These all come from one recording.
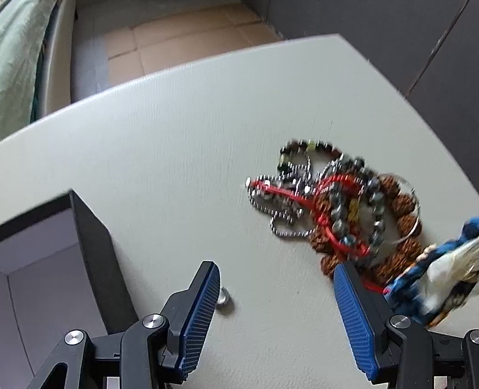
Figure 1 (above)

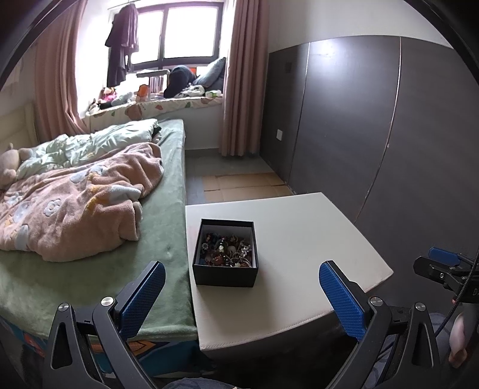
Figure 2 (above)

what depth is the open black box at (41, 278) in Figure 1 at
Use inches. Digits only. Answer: 6.1
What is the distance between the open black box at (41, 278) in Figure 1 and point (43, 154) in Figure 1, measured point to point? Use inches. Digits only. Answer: 4.4
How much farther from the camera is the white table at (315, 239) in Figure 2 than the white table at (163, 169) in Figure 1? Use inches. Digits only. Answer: 8.2
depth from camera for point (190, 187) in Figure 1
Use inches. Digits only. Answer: 7.8
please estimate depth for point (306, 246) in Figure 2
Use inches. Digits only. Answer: 15.6
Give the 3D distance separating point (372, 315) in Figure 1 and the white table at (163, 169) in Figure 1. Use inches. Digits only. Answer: 6.8
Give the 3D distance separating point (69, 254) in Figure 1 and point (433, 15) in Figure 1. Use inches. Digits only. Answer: 28.6
